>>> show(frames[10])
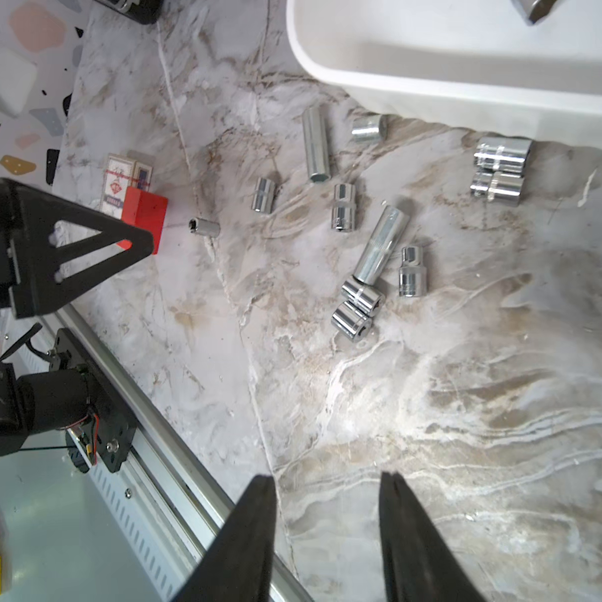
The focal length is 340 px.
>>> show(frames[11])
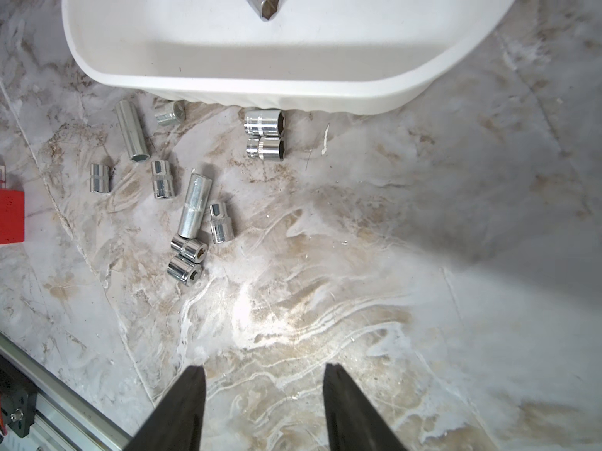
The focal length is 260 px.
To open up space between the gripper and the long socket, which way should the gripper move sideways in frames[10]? Left
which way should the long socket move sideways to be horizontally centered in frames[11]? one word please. Right
